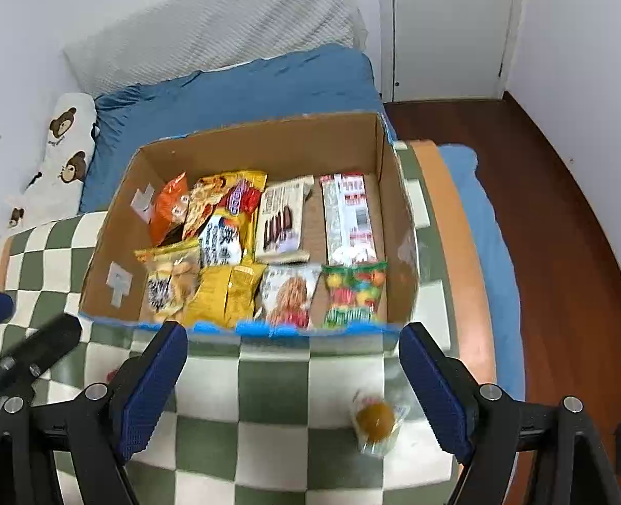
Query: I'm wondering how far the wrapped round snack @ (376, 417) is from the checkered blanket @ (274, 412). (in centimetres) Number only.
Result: 11
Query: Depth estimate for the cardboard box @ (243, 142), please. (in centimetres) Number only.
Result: 39
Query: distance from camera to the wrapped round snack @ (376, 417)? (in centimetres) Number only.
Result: 28
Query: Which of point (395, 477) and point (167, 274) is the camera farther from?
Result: point (167, 274)
